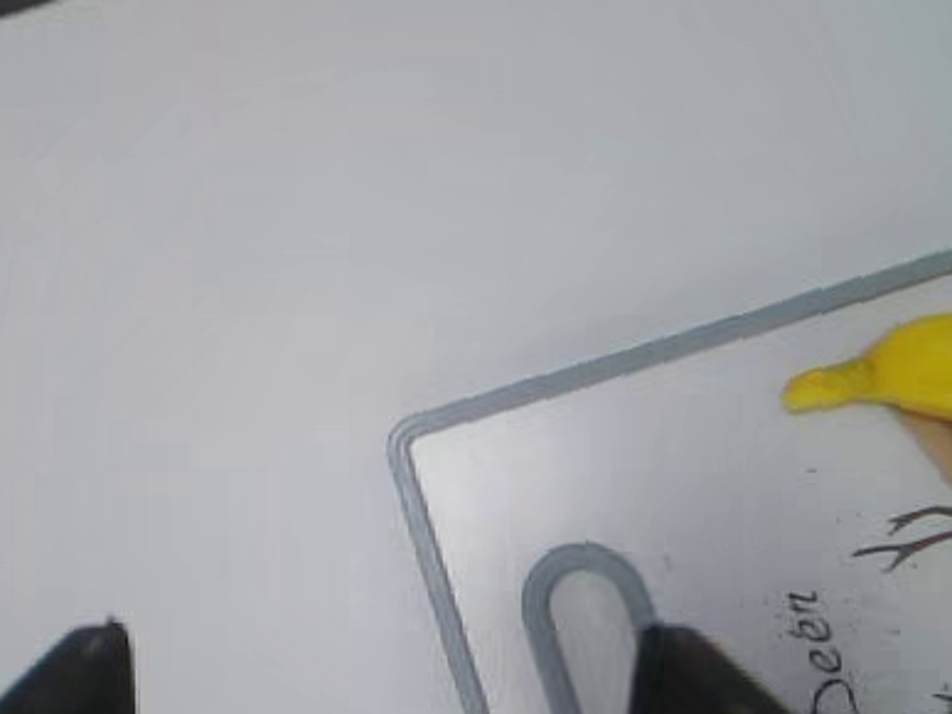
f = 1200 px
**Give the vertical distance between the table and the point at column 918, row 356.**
29 mm

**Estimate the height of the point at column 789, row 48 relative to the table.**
0 mm

